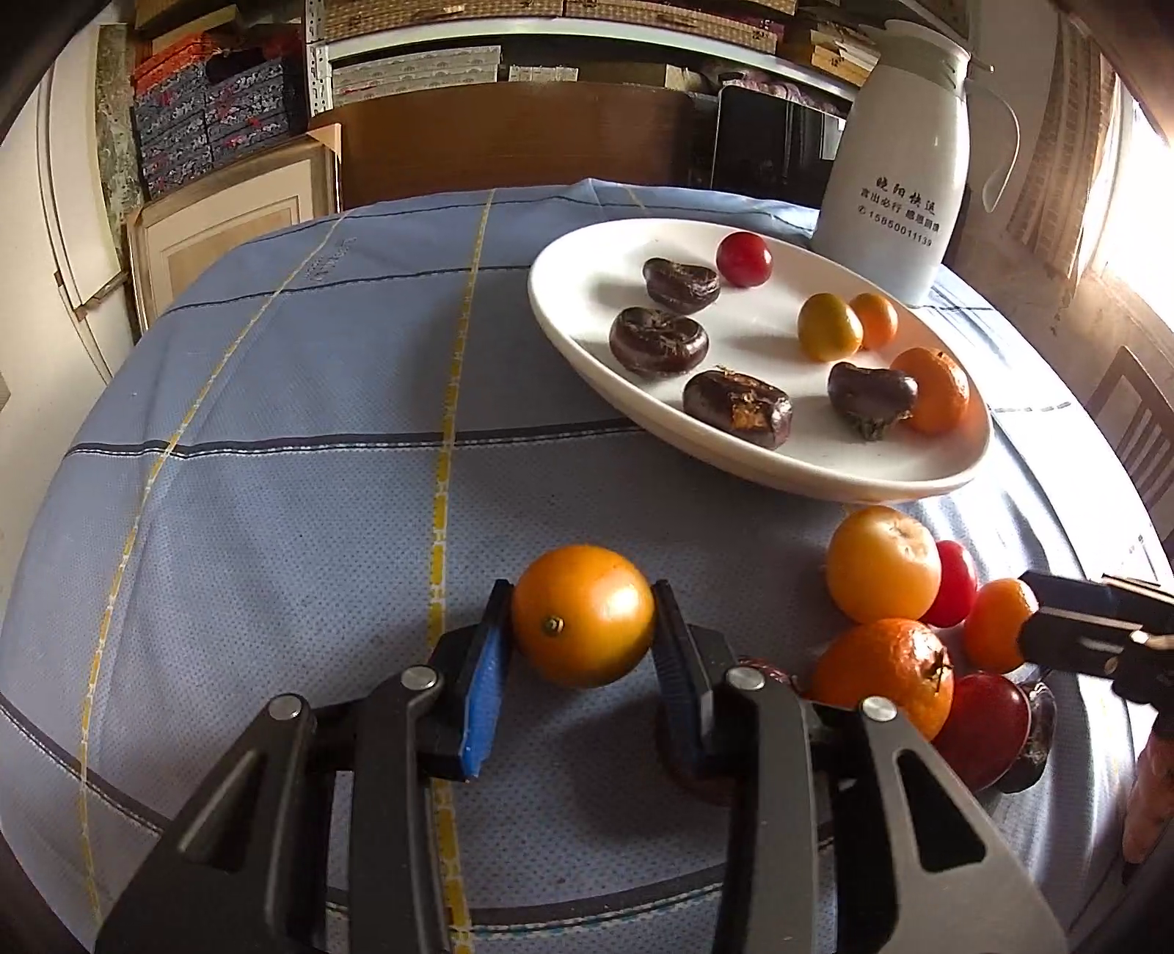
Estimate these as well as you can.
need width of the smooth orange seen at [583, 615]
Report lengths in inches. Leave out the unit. 1.3
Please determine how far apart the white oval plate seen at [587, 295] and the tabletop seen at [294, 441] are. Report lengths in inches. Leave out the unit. 6.3
